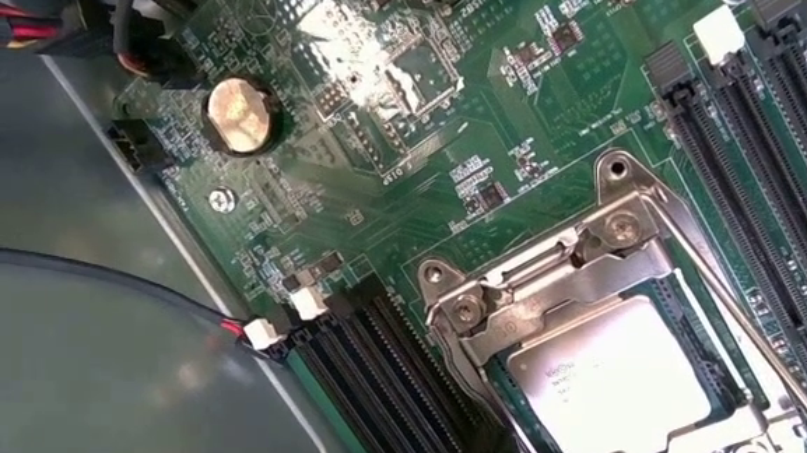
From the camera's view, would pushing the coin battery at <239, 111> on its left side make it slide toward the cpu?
yes

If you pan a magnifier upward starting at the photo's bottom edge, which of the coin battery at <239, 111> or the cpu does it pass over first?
the cpu

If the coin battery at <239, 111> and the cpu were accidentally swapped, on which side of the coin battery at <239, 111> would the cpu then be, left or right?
left

